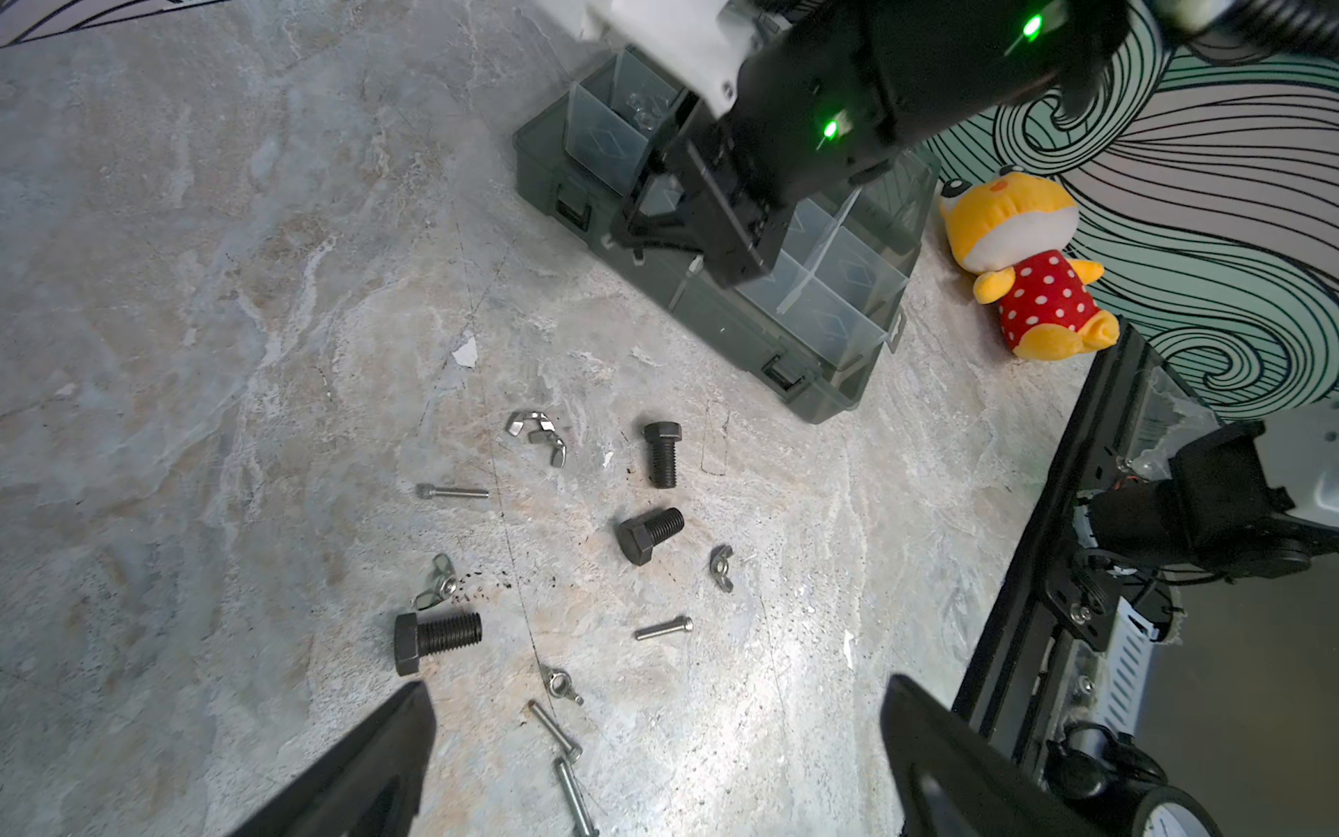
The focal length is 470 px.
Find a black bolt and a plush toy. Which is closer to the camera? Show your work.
Black bolt: at (420, 637), depth: about 23.5 cm
Plush toy: at (1011, 219), depth: about 44.3 cm
Compare the depths: 23.5 < 44.3
Closer: black bolt
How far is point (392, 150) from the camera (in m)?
0.34
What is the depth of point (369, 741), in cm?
7.5
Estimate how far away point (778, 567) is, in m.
0.33
